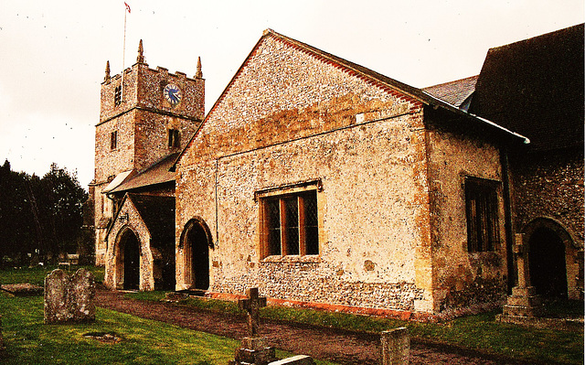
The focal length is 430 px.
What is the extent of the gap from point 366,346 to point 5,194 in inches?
1542

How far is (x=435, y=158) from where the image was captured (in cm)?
1045

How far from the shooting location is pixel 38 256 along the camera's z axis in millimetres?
34375

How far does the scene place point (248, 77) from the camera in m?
15.1

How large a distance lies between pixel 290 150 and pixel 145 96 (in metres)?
26.7

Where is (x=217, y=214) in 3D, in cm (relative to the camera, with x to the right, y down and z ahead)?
(-268, 114, 1543)

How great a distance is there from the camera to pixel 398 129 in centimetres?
1073

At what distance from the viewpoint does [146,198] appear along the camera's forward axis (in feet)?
66.8

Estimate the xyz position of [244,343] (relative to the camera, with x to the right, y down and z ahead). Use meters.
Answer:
(-0.73, 2.44, 6.58)

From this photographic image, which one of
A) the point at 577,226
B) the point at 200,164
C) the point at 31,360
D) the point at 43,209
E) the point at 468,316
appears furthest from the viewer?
the point at 43,209

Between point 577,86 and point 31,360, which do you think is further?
point 577,86

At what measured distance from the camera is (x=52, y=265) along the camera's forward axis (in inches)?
1329

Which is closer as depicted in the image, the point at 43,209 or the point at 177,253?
the point at 177,253

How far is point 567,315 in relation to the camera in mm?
9727

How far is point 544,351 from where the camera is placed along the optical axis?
7480mm

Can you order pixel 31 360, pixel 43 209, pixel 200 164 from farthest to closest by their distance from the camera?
pixel 43 209, pixel 200 164, pixel 31 360

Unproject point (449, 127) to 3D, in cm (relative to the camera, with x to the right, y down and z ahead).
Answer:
(400, -140, 1106)

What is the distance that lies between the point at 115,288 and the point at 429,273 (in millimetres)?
15245

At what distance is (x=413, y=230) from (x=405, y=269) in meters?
0.93

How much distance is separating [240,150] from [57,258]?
98.1 feet

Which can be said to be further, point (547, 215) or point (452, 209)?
point (547, 215)

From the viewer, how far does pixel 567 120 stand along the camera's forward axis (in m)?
13.3

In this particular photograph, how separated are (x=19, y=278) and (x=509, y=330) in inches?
893
